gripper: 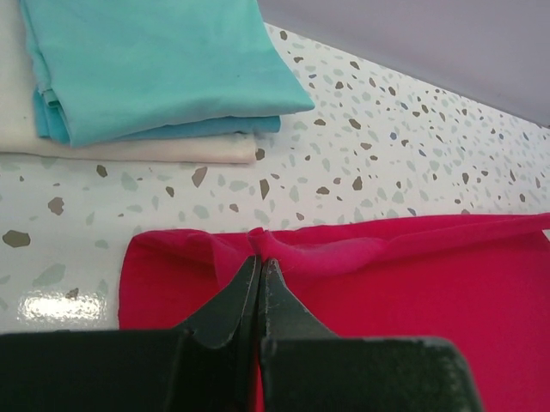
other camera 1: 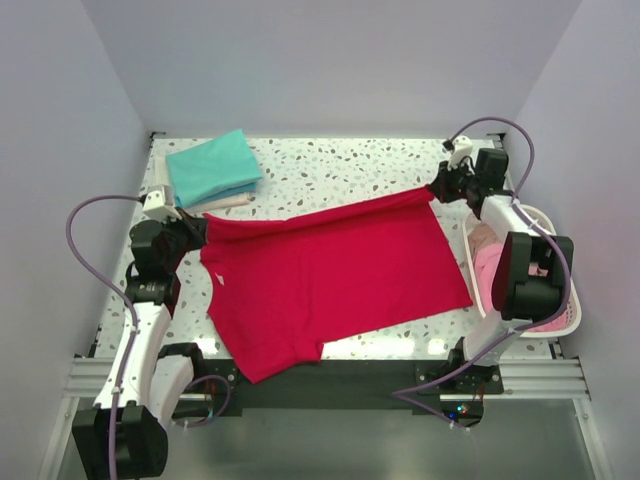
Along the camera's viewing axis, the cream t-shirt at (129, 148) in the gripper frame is 31.6 centimetres out.
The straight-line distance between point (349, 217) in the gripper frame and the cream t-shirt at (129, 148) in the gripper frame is 26.0 centimetres.
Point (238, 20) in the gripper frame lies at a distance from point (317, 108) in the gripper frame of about 15.5 centimetres.
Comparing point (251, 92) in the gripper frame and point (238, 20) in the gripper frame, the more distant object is point (238, 20) in the gripper frame.
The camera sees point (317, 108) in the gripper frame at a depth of 47.4 centimetres.
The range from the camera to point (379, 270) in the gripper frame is 40.1 centimetres.
